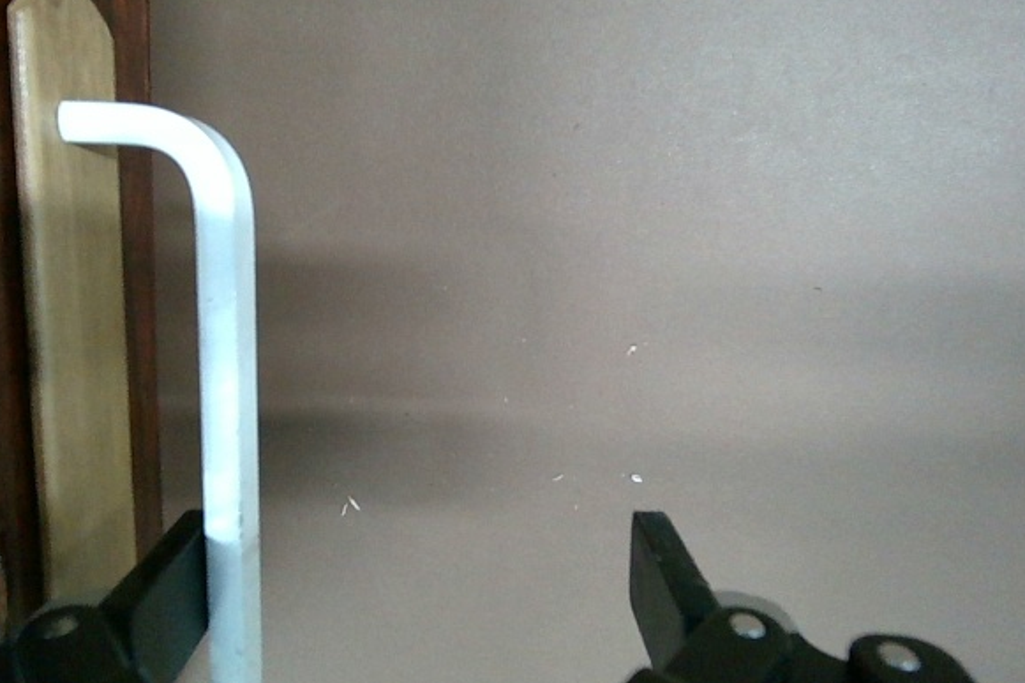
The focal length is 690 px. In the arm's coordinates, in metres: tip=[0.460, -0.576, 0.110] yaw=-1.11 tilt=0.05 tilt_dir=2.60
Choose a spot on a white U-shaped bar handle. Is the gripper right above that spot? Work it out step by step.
White U-shaped bar handle: pixel (194, 145)
Going straight down, the gripper lands at: (460, 411)
Gap right in the image ≈ -0.035 m
Gap up in the image ≈ 0.094 m
Image right, in the arm's axes = (cos(yaw), sin(yaw)) = (cos(-1.11), sin(-1.11)) = (0.445, -0.896)
Image up, in the arm's axes = (-sin(yaw), cos(yaw)) = (0.896, 0.445)
Move = gap right · image right + gap up · image up = -0.035 · (0.445, -0.896) + 0.094 · (0.896, 0.445) = (0.069, 0.073) m
New position = tip + move = (0.460, -0.576) + (0.069, 0.073) = (0.529, -0.503) m
Length of the move = √(0.069² + 0.073²) = 0.100 m
Lined up (within 0.02 m)? 0.100 ≥ 0.02, so no
